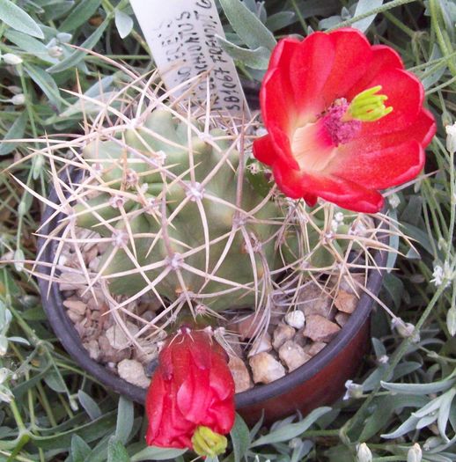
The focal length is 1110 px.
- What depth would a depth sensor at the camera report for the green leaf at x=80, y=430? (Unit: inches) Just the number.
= 13.7
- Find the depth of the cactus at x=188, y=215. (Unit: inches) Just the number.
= 11.5
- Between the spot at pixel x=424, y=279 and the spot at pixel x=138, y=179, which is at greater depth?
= spot at pixel x=424, y=279
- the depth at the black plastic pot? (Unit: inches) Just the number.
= 12.8
